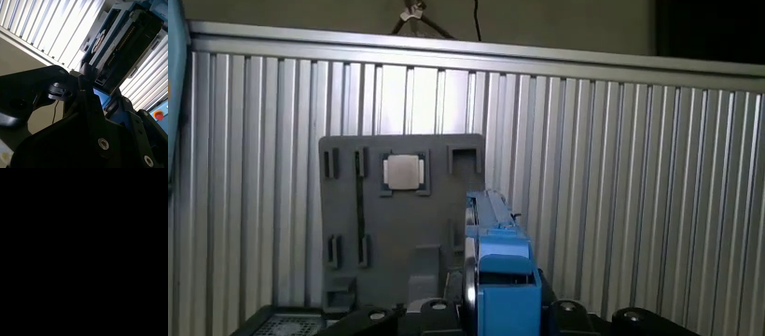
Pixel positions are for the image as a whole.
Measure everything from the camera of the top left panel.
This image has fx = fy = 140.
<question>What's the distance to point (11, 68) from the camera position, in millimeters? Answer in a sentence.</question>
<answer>The distance between the lens and point (11, 68) is 1445 mm.</answer>
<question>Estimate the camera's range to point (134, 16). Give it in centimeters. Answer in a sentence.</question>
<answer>Point (134, 16) appears at a camera distance of 11.3 cm.</answer>
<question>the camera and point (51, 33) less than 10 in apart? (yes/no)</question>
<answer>no</answer>
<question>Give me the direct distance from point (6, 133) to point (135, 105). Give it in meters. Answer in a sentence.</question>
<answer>Measured in 3D, the distance from point (6, 133) to point (135, 105) is 0.540 m.</answer>
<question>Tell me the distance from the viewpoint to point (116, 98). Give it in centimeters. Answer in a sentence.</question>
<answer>Point (116, 98) appears at a camera distance of 12.9 cm.</answer>
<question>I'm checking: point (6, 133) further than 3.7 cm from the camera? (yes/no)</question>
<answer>yes</answer>
